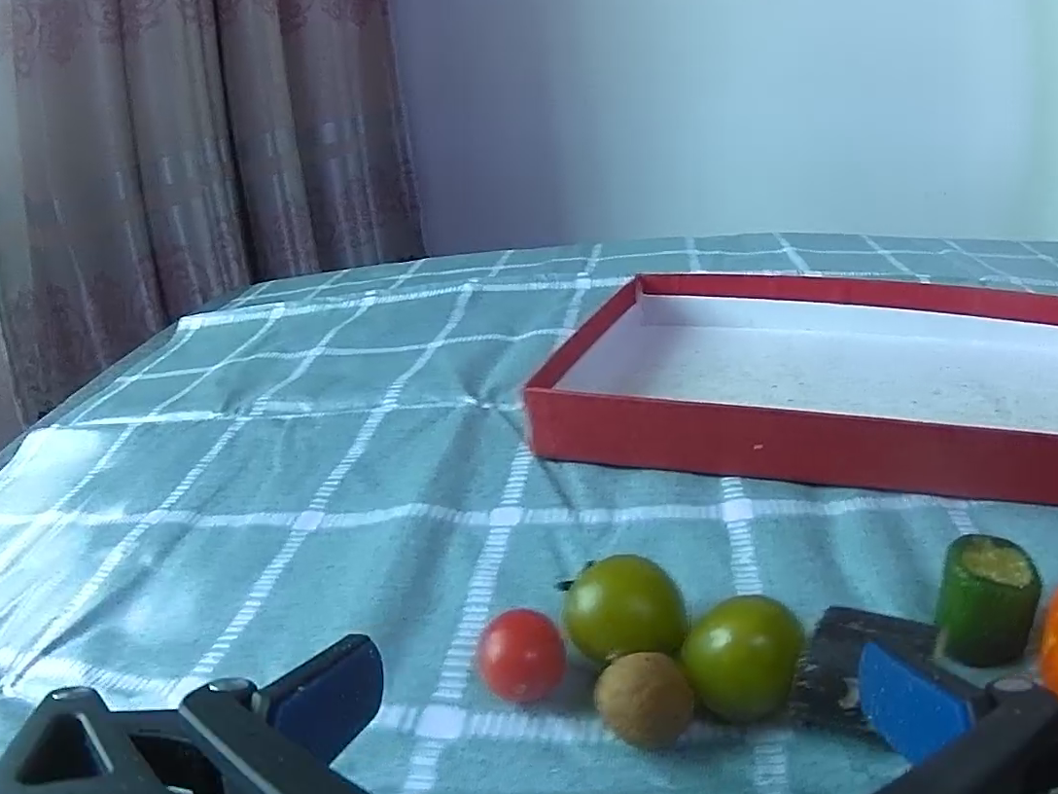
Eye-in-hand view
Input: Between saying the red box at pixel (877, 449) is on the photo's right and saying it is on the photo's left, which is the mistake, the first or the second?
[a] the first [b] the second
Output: b
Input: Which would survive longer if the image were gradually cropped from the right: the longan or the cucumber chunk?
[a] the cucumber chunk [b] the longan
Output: b
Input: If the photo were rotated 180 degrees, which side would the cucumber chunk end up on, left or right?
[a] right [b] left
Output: b
